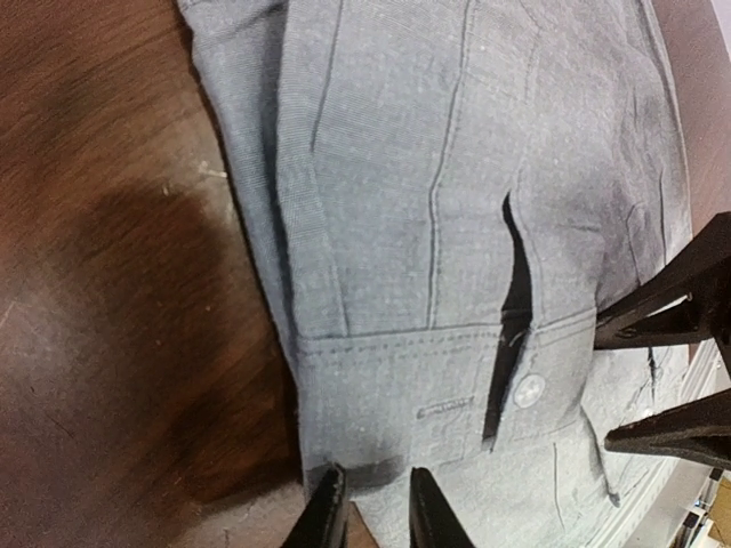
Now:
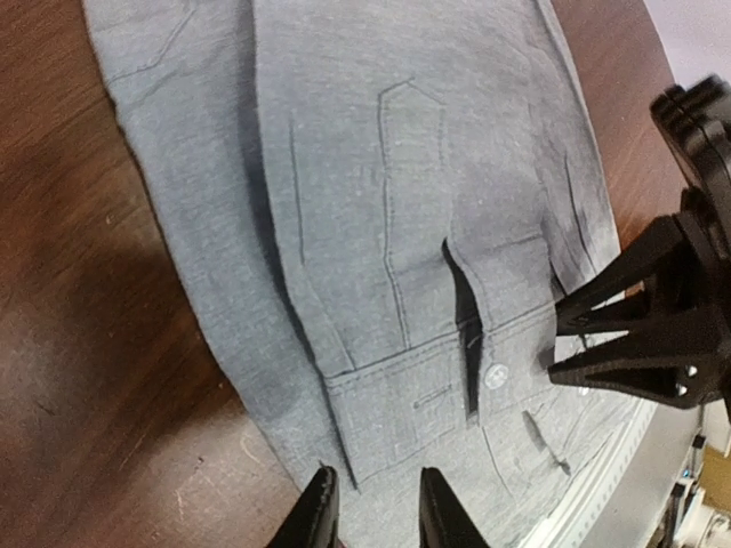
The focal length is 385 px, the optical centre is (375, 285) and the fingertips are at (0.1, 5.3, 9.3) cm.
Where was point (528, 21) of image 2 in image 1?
[631, 20]
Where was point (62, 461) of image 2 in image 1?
[84, 488]
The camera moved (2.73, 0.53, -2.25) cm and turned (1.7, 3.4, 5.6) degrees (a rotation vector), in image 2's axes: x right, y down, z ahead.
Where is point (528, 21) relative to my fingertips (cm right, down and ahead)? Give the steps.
In image 1: (631, 20)
Lens distortion: too large to triangulate
Depth by eye: about 17.1 cm
Right of the camera: about 8.7 cm
Down from the camera: about -15.0 cm
Offset = (right, down, depth) - fingertips = (8.7, -15.0, 17.1) - (0.1, 5.3, 9.3) = (8.6, -20.3, 7.8) cm
If I closed now, would that point be between the fingertips? no
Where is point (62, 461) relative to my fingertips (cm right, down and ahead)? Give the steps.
In image 1: (84, 488)
Lens distortion: too large to triangulate
Depth by eye: about 8.7 cm
Right of the camera: about -10.1 cm
Down from the camera: about 5.7 cm
Offset = (right, down, depth) - fingertips = (-10.1, 5.7, 8.7) - (0.1, 5.3, 9.3) = (-10.2, 0.4, -0.6) cm
If I closed now, would that point be between the fingertips? no
